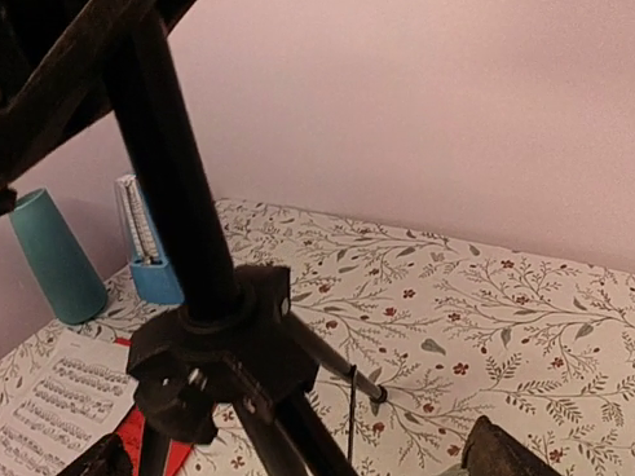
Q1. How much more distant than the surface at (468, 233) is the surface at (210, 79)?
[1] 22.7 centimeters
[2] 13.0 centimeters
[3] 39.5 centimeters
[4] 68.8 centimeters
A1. 2

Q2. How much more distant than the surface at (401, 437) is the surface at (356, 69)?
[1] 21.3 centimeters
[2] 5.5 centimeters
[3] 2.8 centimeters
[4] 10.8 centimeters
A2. 1

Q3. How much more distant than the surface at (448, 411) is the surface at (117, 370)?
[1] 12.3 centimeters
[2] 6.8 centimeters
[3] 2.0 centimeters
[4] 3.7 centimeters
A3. 1

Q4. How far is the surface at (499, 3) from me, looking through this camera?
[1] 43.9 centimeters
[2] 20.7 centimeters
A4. 1

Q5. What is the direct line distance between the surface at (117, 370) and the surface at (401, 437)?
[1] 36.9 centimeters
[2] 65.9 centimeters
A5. 1

